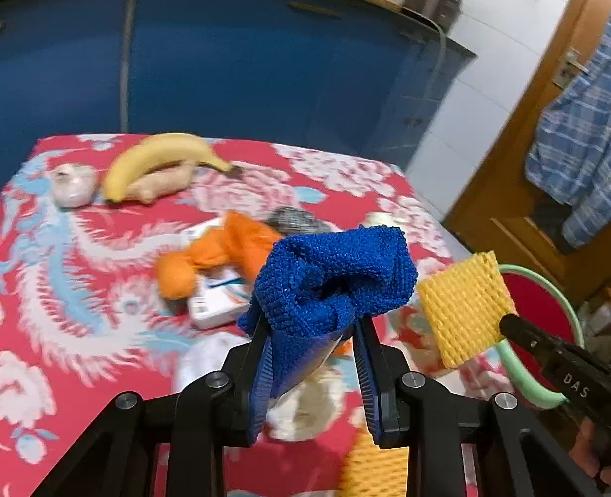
What's the depth to the point at (384, 267)?
Answer:
about 105 mm
The point at (513, 25) to the point at (381, 307), how far?
Answer:
about 1378 mm
How far from the point at (314, 57) is the point at (400, 97)?
Answer:
about 458 mm
For this image, determine the depth of the point at (381, 307).
Answer:
about 107 mm
Can you estimate how far the point at (504, 149) is from the point at (183, 287)?
Answer:
about 1285 mm
Check the photo: how much farther is the point at (513, 25) than the point at (314, 57)?
Answer:
about 164 mm
What depth does the camera see the point at (183, 287) at?
Answer:
about 202 mm
Check whether the distance from the camera to the point at (504, 149) exceeds 2000 mm. Reply YES or NO.
Answer:
NO
